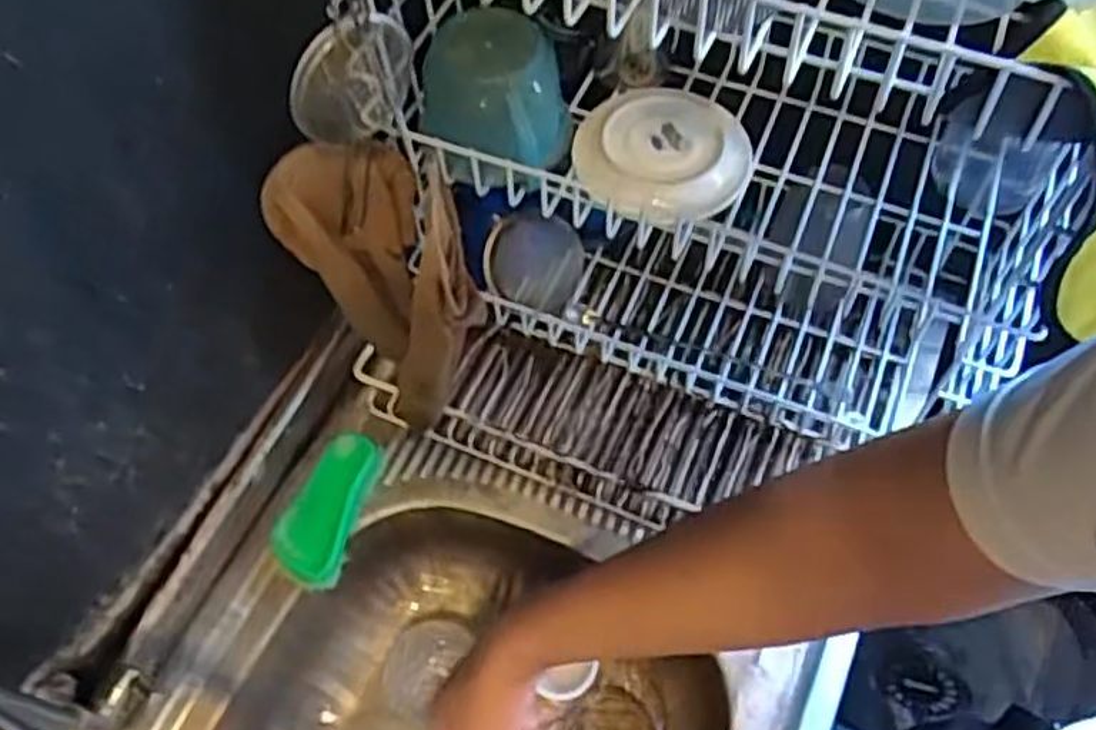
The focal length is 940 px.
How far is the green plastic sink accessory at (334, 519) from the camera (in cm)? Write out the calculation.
Opposite edges: (358, 432), (297, 583)
Physical size ≈ 13.3 cm
Apparent size = √((358 - 297)² + (583 - 432)²) = 163 px
Distance = focal length · physical size / apparent size = 940 · 13.3 / 163 = 76.7 cm
